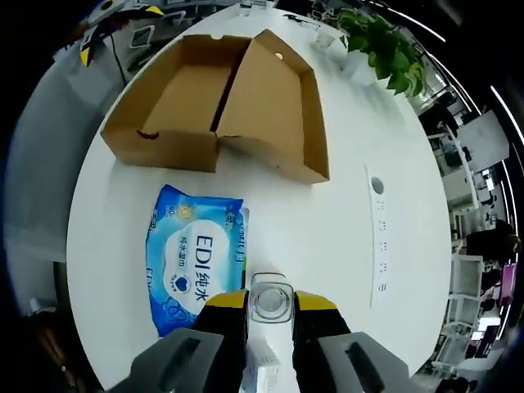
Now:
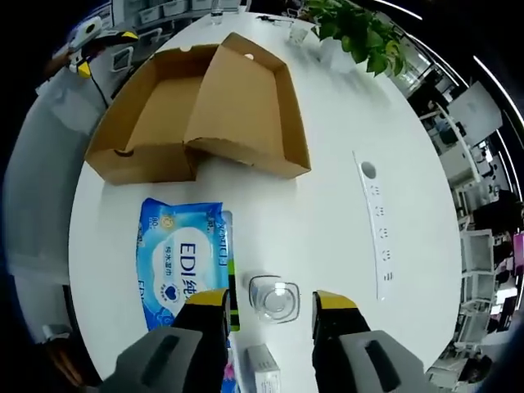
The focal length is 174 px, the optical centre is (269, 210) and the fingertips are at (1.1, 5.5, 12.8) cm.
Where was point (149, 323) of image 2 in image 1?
[154, 313]
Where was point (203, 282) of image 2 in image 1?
[217, 276]
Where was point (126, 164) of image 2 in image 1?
[147, 146]
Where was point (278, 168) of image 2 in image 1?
[300, 174]
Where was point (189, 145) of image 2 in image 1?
[220, 139]
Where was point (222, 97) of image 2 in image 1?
[254, 95]
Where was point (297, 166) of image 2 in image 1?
[318, 175]
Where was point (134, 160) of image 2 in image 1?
[156, 144]
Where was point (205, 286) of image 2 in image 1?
[218, 280]
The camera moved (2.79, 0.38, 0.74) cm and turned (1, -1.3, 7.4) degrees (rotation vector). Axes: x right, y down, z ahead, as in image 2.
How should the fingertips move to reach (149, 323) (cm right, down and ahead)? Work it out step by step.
Same point in image 1: (154, 313)
Lens distortion: too large to triangulate
Estimated depth ≈ 13.3 cm
Right of the camera ≈ -14.1 cm
Down from the camera ≈ 13.3 cm
From the fingertips = (right, down, depth) - fingertips = (-14.1, 13.3, 13.3) - (1.1, 5.5, 12.8) = (-15.2, 7.8, 0.5) cm
Would the fingertips close on that exact spot? no
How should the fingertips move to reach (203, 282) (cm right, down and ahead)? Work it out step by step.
Same point in image 1: (217, 276)
Lens distortion: too large to triangulate
Estimated depth ≈ 16.7 cm
Right of the camera ≈ -7.2 cm
Down from the camera ≈ 7.8 cm
From the fingertips = (right, down, depth) - fingertips = (-7.2, 7.8, 16.7) - (1.1, 5.5, 12.8) = (-8.3, 2.3, 3.9) cm
Would the fingertips close on that exact spot? no
